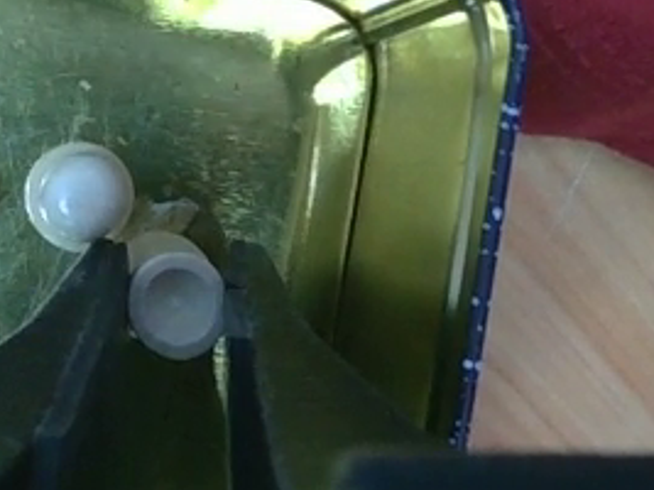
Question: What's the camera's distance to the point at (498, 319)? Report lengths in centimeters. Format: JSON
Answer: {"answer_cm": 18.6}

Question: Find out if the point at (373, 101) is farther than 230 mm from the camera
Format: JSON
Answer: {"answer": false}

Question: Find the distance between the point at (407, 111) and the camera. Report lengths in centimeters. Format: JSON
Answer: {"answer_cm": 14.8}

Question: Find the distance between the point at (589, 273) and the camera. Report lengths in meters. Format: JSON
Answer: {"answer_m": 0.190}

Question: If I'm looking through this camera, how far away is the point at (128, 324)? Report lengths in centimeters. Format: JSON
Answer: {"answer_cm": 13.2}

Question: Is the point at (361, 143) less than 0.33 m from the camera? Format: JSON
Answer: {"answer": true}

